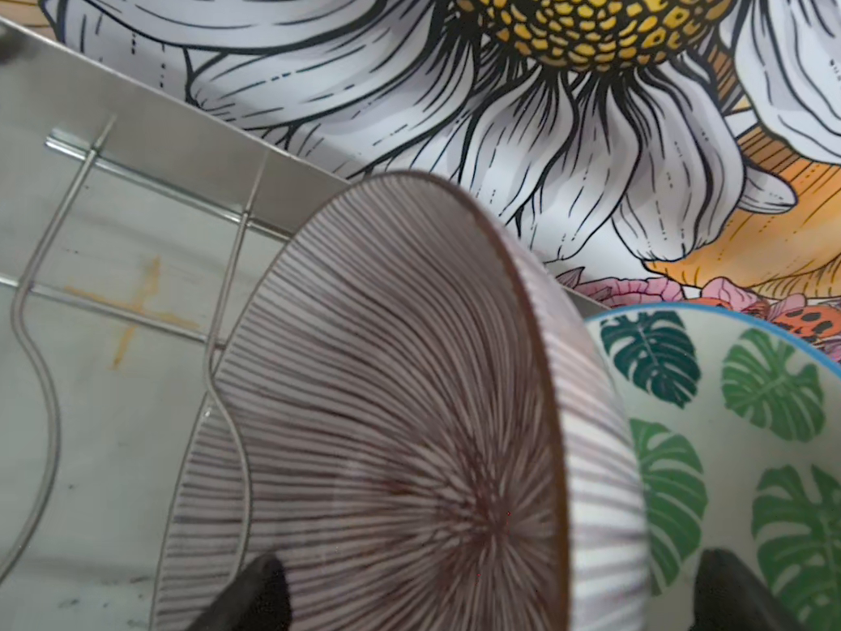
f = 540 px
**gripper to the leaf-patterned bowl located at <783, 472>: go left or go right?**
right

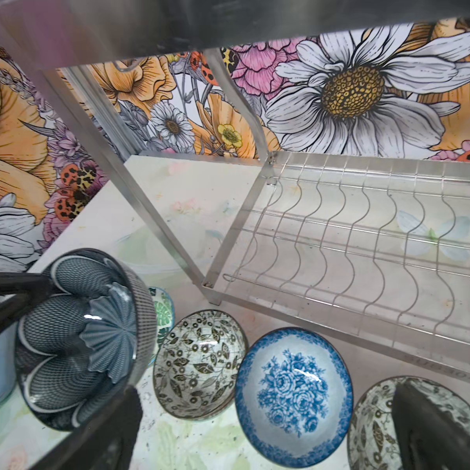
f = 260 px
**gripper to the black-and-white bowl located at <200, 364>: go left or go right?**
left

